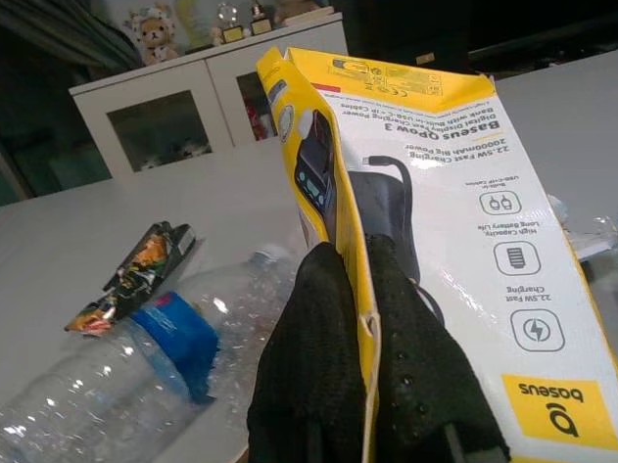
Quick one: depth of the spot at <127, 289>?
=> Approximately 28.5 cm
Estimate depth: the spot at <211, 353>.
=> Approximately 18.4 cm
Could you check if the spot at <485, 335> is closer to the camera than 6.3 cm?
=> No
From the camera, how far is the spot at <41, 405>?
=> Approximately 18.0 cm
